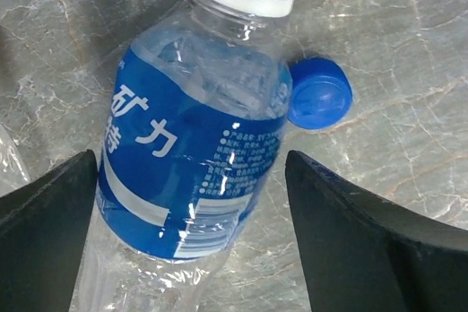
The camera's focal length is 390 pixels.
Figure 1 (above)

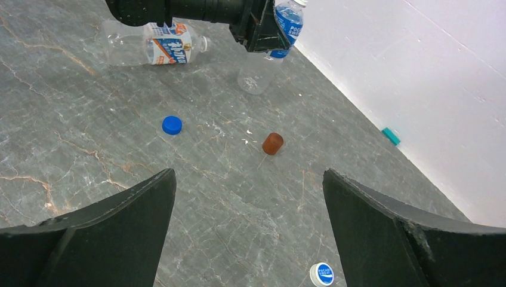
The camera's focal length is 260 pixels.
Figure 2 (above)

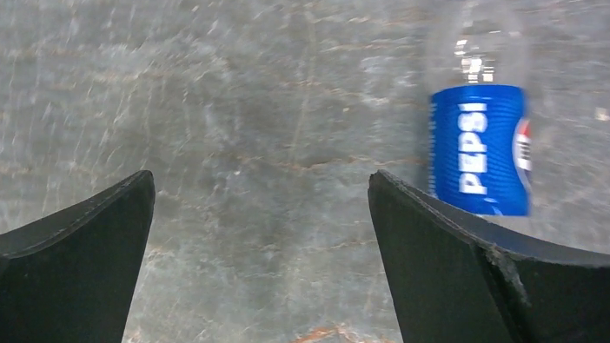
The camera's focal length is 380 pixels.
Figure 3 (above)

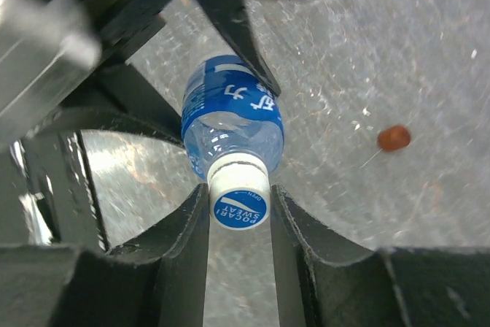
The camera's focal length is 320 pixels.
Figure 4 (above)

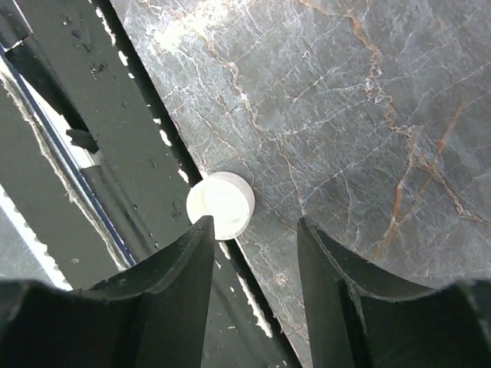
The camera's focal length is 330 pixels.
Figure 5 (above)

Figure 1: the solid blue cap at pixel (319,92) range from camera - 160mm.
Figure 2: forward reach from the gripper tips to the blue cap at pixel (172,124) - 198mm.
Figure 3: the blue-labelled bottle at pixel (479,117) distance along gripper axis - 65mm.
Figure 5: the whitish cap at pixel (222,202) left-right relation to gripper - Left.
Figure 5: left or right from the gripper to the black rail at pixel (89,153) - Left.
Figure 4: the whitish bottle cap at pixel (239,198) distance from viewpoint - 139mm.
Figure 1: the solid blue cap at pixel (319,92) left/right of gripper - Right.
